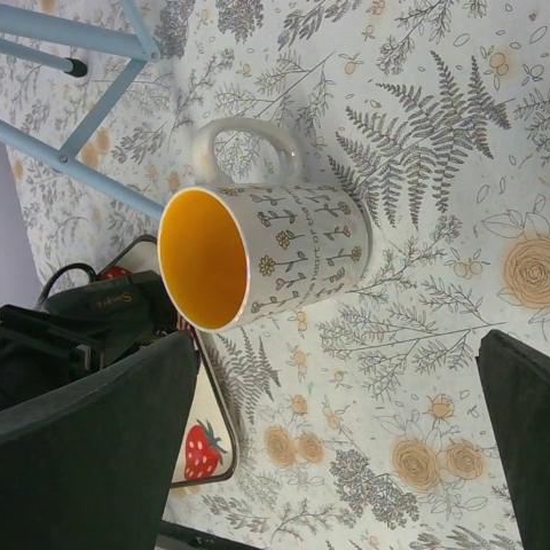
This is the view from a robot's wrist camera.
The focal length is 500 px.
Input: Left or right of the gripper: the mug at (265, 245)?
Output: Easy: left.
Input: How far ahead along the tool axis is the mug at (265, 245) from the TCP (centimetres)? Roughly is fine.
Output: Around 11 cm to go.
